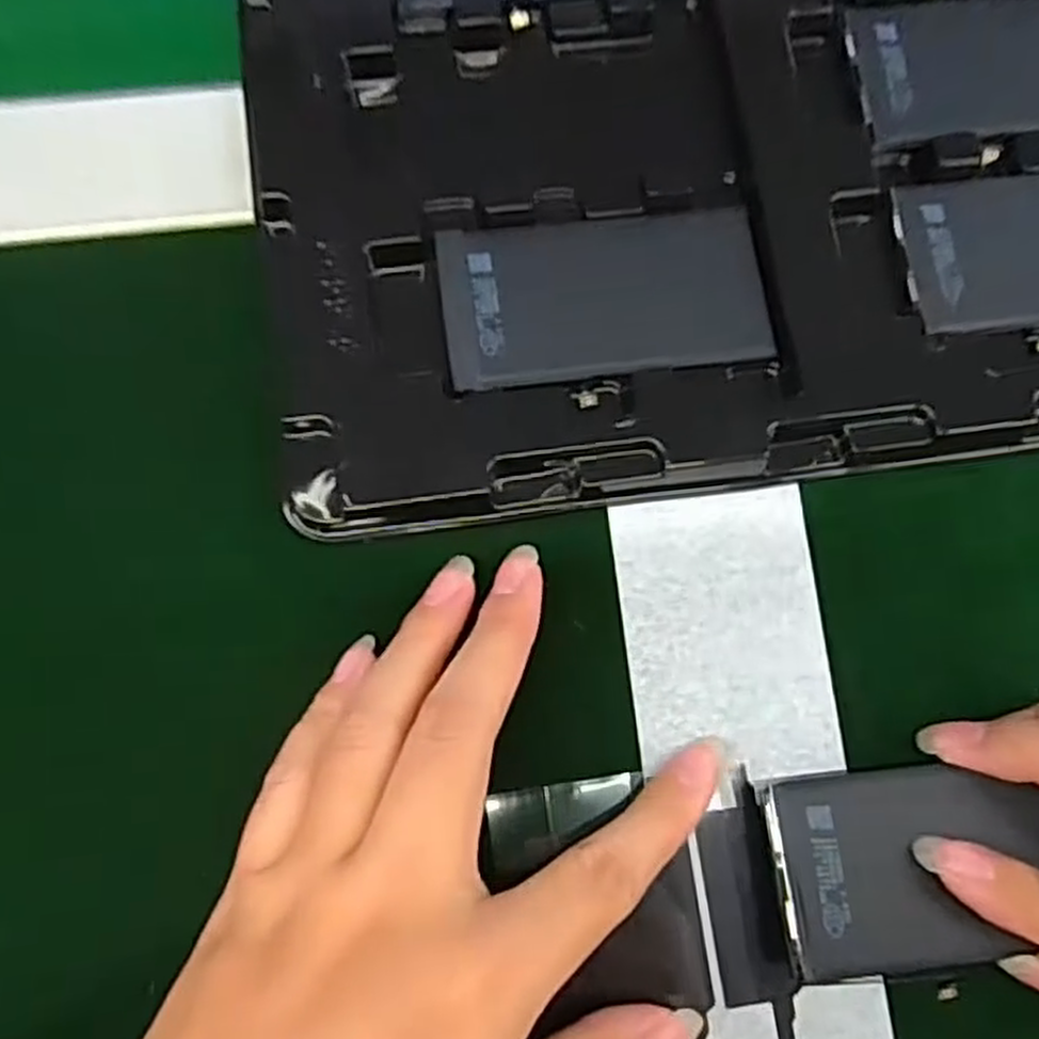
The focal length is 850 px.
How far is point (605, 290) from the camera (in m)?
0.219
